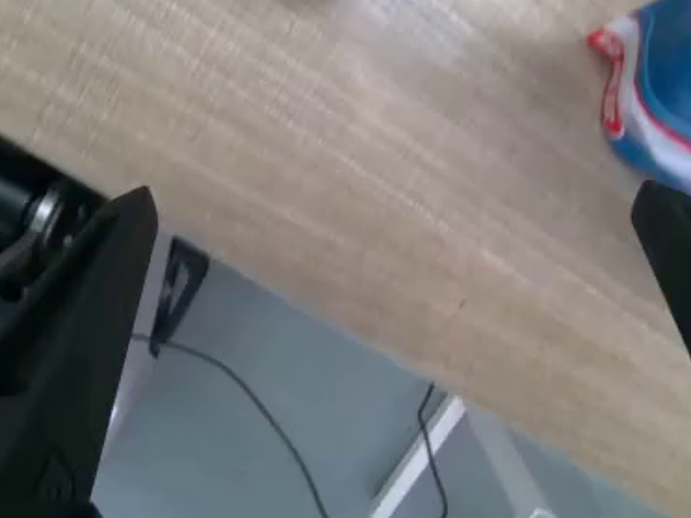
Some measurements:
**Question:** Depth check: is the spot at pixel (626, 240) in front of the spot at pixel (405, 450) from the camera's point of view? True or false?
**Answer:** True

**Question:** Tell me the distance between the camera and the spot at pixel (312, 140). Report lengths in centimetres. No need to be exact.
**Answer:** About 24cm

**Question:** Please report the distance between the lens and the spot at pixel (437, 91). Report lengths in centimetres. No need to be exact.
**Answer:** About 24cm

